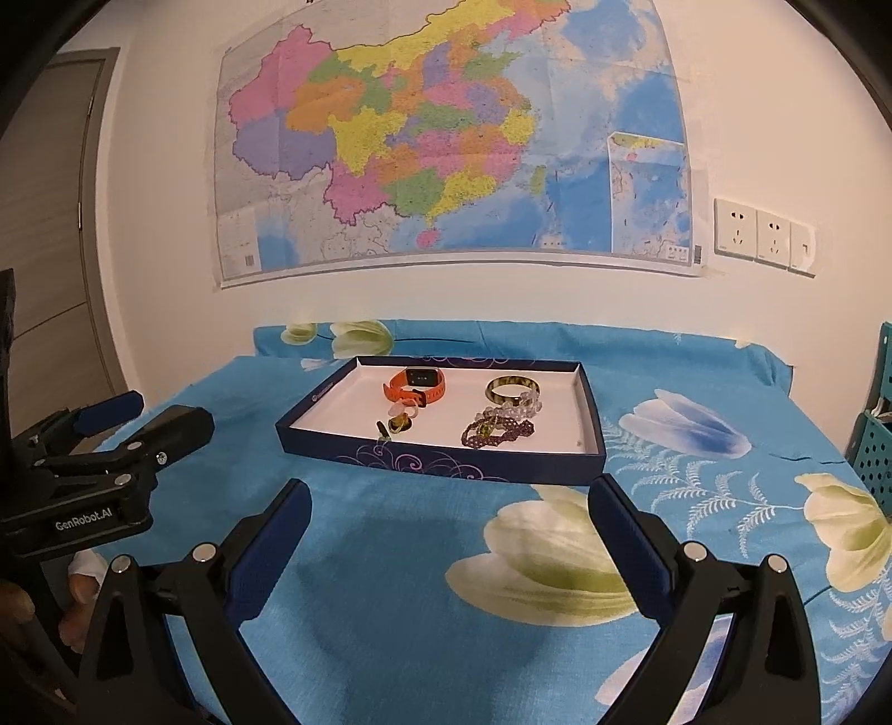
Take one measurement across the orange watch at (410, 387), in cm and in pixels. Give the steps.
True size: about 7.5 cm
Edge pixels: (383, 387), (445, 387)
Apparent size = 445 - 383 = 62 px
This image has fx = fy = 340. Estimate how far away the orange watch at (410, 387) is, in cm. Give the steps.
Distance from the camera = focal length * true size / apparent size = 340 * 7.5 / 62 = 41.1 cm
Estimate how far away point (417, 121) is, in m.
0.405
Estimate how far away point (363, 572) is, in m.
0.191
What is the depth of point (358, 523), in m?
0.231
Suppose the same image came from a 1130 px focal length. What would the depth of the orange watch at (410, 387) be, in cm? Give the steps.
Distance from the camera = focal length * true size / apparent size = 1130 * 7.5 / 62 = 136.7 cm
